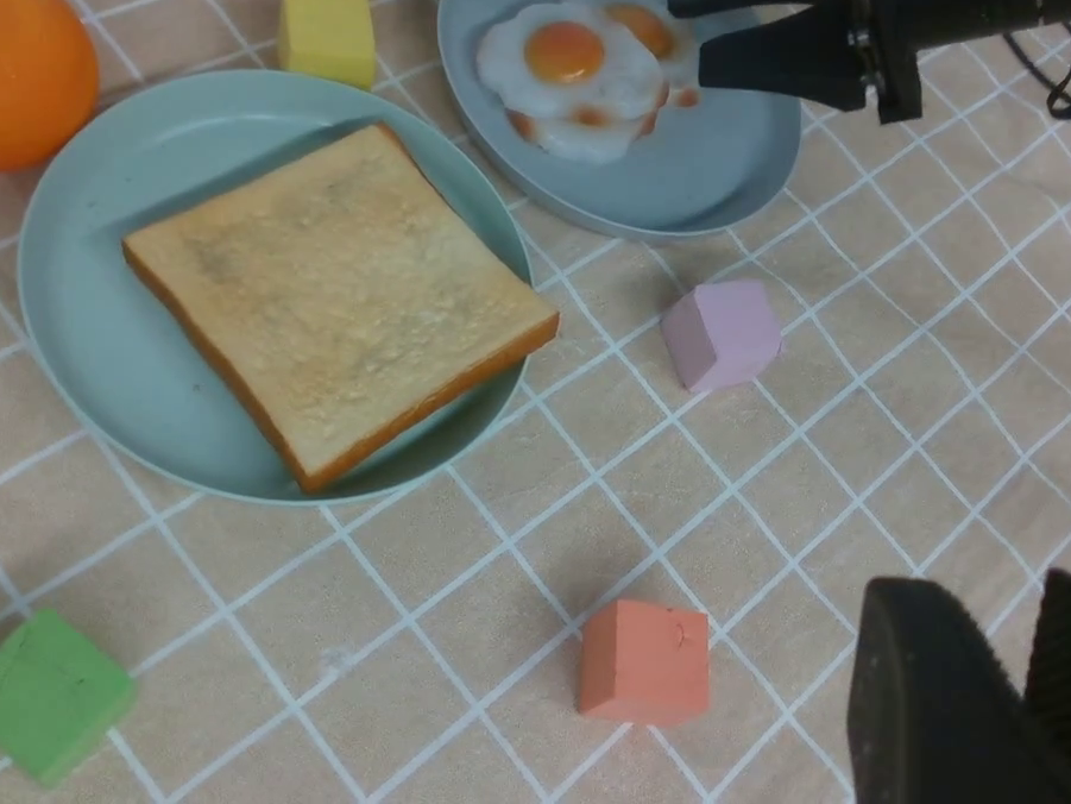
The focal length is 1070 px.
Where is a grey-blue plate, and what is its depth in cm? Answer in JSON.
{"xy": [705, 171], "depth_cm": 53.3}
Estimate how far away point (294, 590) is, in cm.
37.6
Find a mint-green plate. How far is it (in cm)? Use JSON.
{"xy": [208, 130], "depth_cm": 43.9}
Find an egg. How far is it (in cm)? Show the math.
Pixel: (567, 68)
Edges: (476, 55), (664, 72)
Span in pixels = √((664 − 476)² + (72 − 55)²) = 189 px
Real span ≈ 9.4 cm
Depth = focal length × real span ÷ span in pixels = 1070 × 9.4 ÷ 189 = 53.2 cm
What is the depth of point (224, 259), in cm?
39.9
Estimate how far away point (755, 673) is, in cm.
42.2
